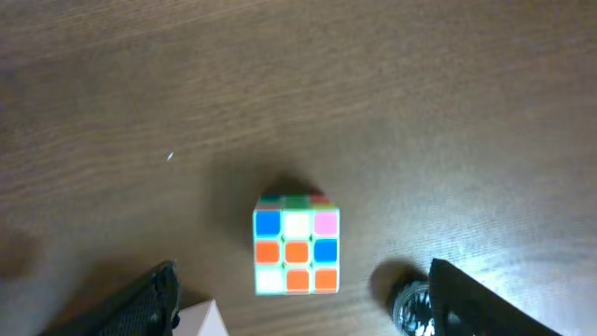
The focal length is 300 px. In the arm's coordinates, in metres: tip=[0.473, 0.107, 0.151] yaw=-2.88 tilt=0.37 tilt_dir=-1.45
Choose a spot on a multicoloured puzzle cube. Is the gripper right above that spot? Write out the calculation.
Multicoloured puzzle cube: pixel (295, 219)
Going straight down, the gripper lands at: (288, 210)
Offset right in the picture: about 0.005 m
Offset up in the picture: about -0.005 m
Picture right, in the arm's axes = (cos(yaw), sin(yaw)) = (cos(-2.88), sin(-2.88)) = (-0.966, -0.259)
Picture up, in the arm's axes = (-sin(yaw), cos(yaw)) = (0.259, -0.966)
Move = offset right * picture right + offset up * picture up = 0.005 * (-0.966, -0.259) + (-0.005) * (0.259, -0.966) = (-0.006, 0.004) m
New position = tip + move = (0.473, 0.107) + (-0.006, 0.004) = (0.467, 0.111) m
Length of the move = sqrt((-0.006)^2 + 0.004^2) = 0.007 m
Lined up (within 0.02 m)? 0.007 < 0.02, so yes
